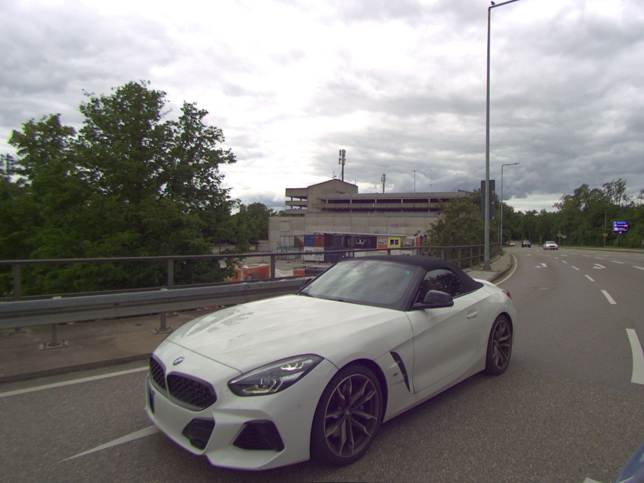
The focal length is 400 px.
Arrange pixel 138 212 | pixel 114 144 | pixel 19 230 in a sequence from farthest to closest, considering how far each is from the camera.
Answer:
pixel 19 230 → pixel 114 144 → pixel 138 212

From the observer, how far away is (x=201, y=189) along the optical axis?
19970 mm

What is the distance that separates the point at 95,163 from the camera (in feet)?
53.9

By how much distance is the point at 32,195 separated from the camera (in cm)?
2049

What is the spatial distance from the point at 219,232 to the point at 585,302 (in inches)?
562

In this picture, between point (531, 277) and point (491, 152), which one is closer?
point (531, 277)

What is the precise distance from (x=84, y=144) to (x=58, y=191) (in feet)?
6.65

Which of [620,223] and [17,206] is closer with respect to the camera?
[17,206]

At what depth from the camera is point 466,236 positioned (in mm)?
38333

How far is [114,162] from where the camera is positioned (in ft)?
50.7

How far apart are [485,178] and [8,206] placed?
22449 millimetres

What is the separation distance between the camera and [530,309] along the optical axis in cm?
806

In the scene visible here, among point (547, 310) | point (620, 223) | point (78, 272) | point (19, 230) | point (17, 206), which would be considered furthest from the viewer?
point (620, 223)

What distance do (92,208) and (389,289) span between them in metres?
14.4

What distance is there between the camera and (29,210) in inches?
781

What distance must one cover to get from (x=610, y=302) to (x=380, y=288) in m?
6.90

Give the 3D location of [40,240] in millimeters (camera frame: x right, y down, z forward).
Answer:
(-12209, -44, 17964)

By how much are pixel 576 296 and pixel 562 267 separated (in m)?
11.3

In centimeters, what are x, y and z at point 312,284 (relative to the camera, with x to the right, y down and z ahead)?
(-9, 45, 439)

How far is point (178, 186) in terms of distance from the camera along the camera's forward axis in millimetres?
18272

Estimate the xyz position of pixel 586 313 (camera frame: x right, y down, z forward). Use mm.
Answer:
(5102, 1341, 7483)

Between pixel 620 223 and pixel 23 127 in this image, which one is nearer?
pixel 23 127

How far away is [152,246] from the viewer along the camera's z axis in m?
16.7
